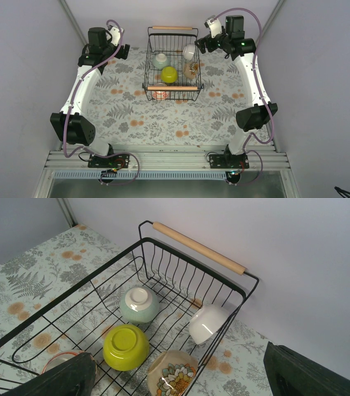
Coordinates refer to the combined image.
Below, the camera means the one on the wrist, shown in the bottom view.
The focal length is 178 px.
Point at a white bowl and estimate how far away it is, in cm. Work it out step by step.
Position in the image: (207, 322)
Opposite edges: (191, 336), (221, 307)
Span in pixels = √((221 − 191)² + (336 − 307)²) = 42 px
Actual span ≈ 9.7 cm
Distance from the camera = focal length × actual span ÷ span in pixels = 178 × 9.7 ÷ 42 = 41.1 cm
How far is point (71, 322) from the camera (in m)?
0.495
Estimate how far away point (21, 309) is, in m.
0.506
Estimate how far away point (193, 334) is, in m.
0.414
